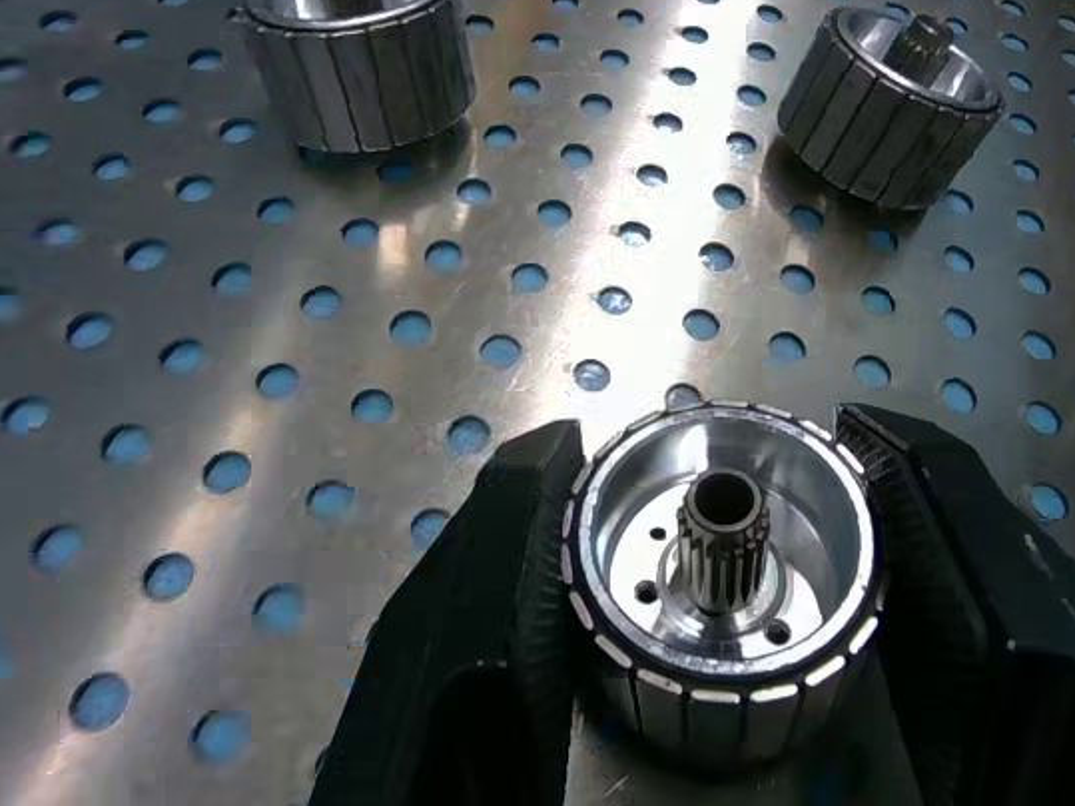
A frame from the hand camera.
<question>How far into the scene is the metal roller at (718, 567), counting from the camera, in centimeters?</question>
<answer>Roughly 8.5 cm</answer>
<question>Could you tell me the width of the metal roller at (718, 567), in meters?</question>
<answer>Roughly 0.033 m</answer>
